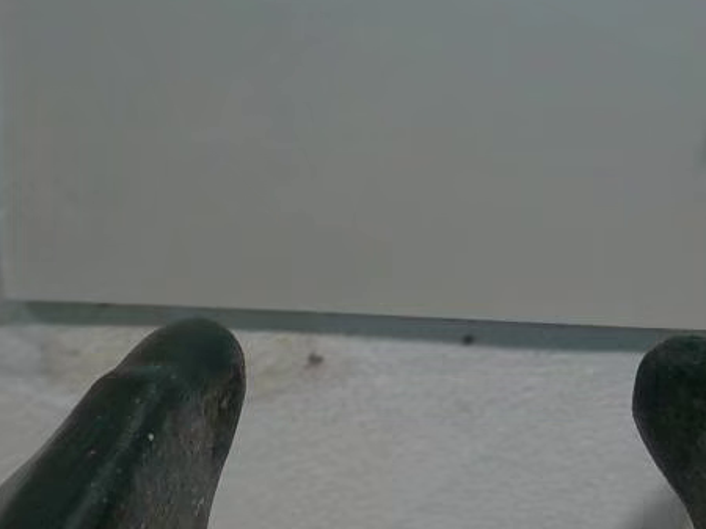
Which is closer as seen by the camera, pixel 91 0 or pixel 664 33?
pixel 91 0

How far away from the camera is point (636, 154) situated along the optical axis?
0.669 ft

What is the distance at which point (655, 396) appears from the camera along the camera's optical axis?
0.303 ft

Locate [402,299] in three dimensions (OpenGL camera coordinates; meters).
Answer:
(0.017, -0.012, -0.209)

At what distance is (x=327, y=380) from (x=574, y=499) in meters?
0.125

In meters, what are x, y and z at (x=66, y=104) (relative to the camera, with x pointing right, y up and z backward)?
(-0.075, 0.042, -0.175)

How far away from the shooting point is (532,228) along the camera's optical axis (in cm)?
20.7

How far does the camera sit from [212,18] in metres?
0.173

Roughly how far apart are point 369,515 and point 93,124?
16.7 cm

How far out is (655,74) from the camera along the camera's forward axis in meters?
0.196

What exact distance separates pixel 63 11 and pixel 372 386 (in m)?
0.143

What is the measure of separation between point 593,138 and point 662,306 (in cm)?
7.2

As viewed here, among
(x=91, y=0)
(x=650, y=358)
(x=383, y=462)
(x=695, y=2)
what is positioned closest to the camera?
(x=650, y=358)

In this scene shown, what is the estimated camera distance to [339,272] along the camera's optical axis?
0.202 m

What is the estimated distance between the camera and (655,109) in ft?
0.655

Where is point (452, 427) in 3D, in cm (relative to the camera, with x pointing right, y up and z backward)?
(3.8, -6.1, -23.3)

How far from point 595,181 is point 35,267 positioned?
173 mm

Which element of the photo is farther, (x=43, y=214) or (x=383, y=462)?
(x=383, y=462)

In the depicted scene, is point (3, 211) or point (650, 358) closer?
point (650, 358)

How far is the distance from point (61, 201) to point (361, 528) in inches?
6.23

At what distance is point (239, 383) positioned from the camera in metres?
0.098

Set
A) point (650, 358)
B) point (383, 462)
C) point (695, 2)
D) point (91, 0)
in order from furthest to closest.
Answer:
point (383, 462) > point (695, 2) > point (91, 0) > point (650, 358)

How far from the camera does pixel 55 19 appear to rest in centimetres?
16.8
